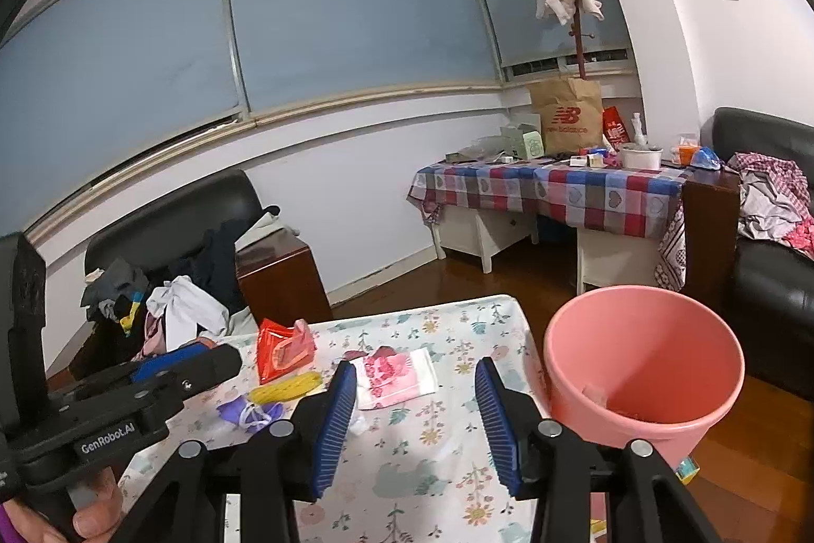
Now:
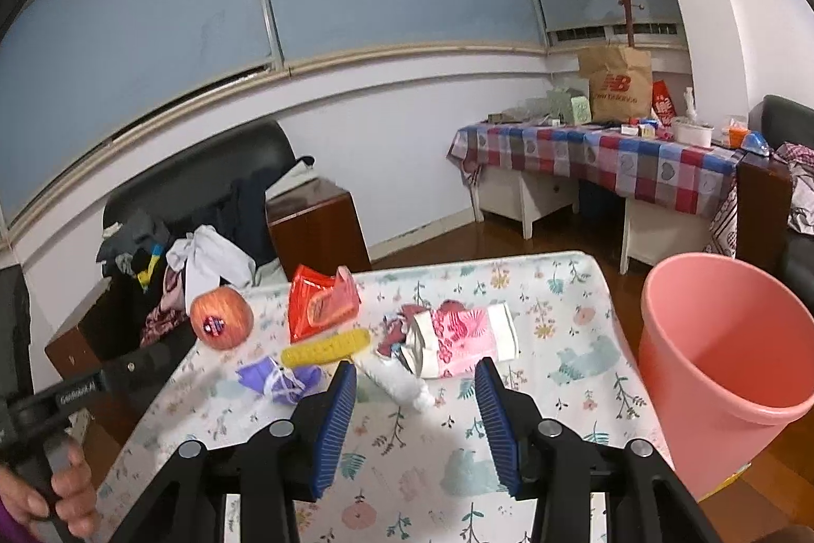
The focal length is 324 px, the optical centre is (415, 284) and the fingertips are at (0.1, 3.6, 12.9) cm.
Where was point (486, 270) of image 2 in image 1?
[419, 317]
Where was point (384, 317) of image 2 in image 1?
[332, 361]
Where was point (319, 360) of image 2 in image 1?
[282, 398]
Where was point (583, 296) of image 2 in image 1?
[501, 336]
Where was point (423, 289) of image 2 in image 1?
[366, 336]
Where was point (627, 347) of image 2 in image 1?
[535, 378]
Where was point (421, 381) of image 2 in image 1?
[358, 412]
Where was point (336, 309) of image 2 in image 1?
[295, 355]
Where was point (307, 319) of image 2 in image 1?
[272, 364]
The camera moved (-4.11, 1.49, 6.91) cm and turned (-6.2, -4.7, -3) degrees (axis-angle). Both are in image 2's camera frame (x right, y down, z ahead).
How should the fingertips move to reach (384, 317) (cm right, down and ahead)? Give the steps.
Same point in image 1: (332, 361)
Lens distortion: too large to triangulate
Depth ≈ 34.6 cm
Right of the camera = (x - centre x) · depth / focal length = (384 - 415) · 34.6 / 324 = -3.3 cm
Down from the camera = (y - centre y) · depth / focal length = (317 - 284) · 34.6 / 324 = 3.5 cm
Offset = (right, down, depth) - fingertips = (-3.3, 3.5, 34.6) - (0.1, 3.6, 12.9) = (-3.4, -0.1, 21.7) cm
Between the fingers? no
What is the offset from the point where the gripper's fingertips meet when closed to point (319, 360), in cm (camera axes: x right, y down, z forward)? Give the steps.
Same point in image 1: (282, 398)
Lens distortion: too large to triangulate
Depth ≈ 27.5 cm
Right of the camera ≈ -8.5 cm
Down from the camera ≈ 6.8 cm
Offset = (right, down, depth) - fingertips = (-8.5, 6.8, 27.5) - (0.1, 3.6, 12.9) = (-8.6, 3.2, 14.6) cm
Between the fingers? no
